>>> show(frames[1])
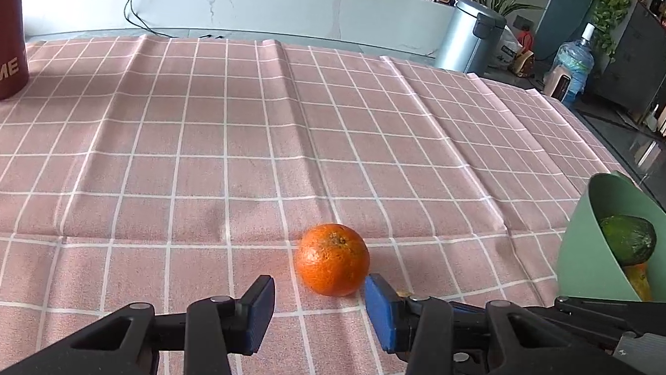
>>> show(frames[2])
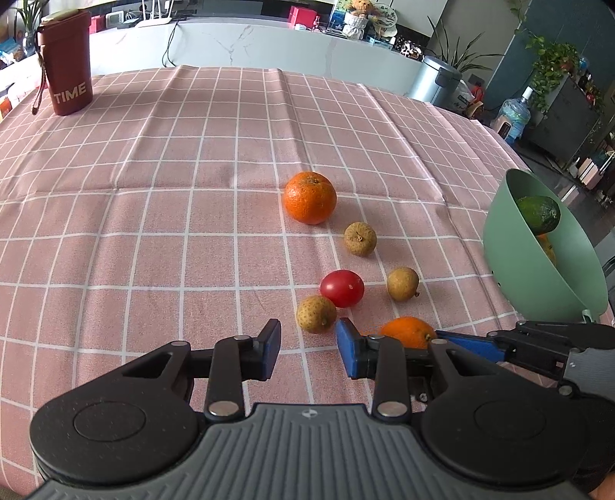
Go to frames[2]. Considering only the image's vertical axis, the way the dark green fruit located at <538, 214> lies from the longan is up.
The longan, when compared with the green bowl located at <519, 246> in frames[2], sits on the left.
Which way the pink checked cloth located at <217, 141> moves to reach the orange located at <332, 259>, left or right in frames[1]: right.
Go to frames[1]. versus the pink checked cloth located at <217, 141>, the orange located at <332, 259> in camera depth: closer
